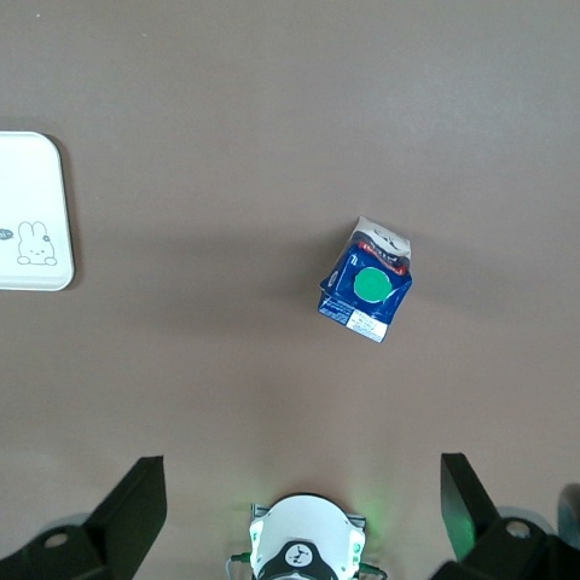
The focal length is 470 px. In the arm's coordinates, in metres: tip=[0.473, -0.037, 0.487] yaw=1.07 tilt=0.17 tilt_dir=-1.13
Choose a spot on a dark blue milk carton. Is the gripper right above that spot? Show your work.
Dark blue milk carton: at (367, 284)
Going straight down, the gripper lands at: (349, 276)
Error right in the image ≈ 0.018 m
Error up in the image ≈ -0.006 m
Image right, in the arm's axes = (cos(yaw), sin(yaw)) = (cos(1.07), sin(1.07)) = (0.480, 0.877)
Image up, in the arm's axes = (-sin(yaw), cos(yaw)) = (-0.877, 0.480)
Move = error right * image right + error up * image up = 0.018 * (0.480, 0.877) + (-0.006) * (-0.877, 0.480) = (0.014, 0.013) m
Target = tip + move = (0.473, -0.037) + (0.014, 0.013) = (0.487, -0.024) m
Distance to move = sqrt(0.014^2 + 0.013^2) = 0.019 m
Lined up (within 0.02 m)? 0.019 < 0.02, so yes
